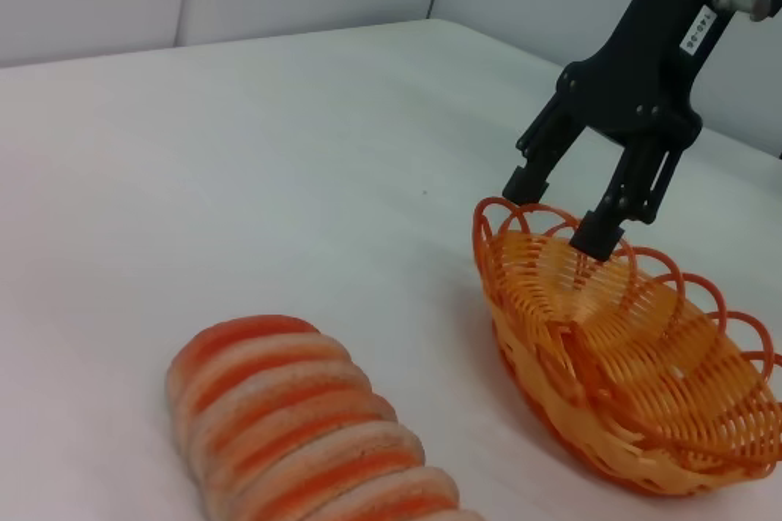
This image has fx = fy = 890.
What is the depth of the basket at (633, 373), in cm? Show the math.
Real size ≈ 15.9 cm
Edges: (473, 235), (770, 470)
Size in pixels = √((770 - 473)² + (470 - 235)²) = 379 px
Distance from the camera = focal length × real size / size in pixels = 890 × 15.9 / 379 = 37.3 cm
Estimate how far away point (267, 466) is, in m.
0.24
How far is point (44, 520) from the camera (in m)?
0.24
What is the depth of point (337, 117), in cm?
57.9
